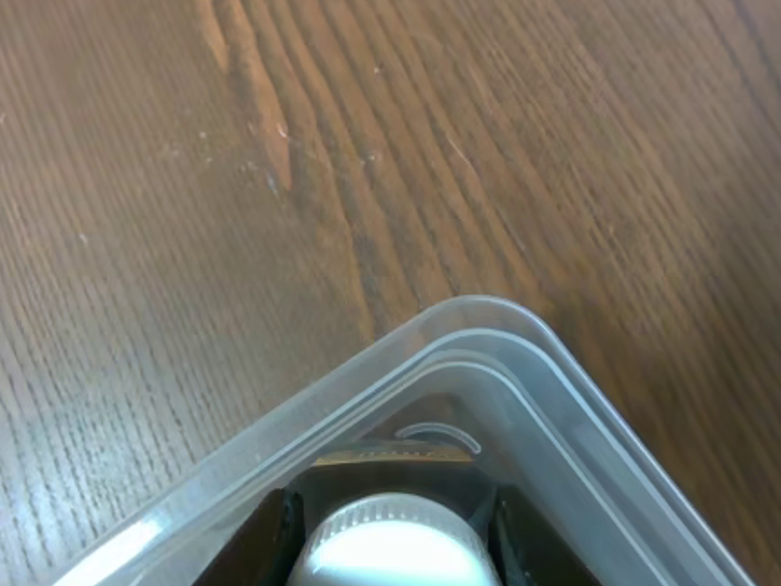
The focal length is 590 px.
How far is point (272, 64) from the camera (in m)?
0.247
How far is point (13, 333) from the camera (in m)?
0.224
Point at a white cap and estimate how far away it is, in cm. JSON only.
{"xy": [393, 577], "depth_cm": 7.4}
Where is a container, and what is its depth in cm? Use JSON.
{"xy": [472, 382], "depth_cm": 22.5}
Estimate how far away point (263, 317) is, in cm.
22.6
